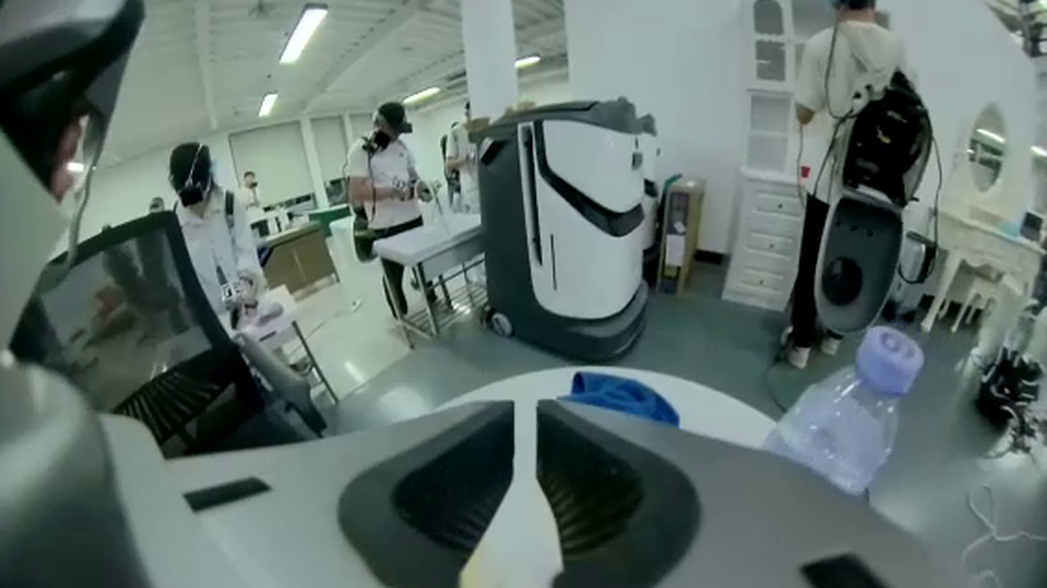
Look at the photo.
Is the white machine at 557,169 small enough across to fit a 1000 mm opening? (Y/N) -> Y
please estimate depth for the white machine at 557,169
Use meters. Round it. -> 0.95
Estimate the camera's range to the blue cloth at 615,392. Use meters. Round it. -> 0.26
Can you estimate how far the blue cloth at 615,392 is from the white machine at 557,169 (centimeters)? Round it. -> 83
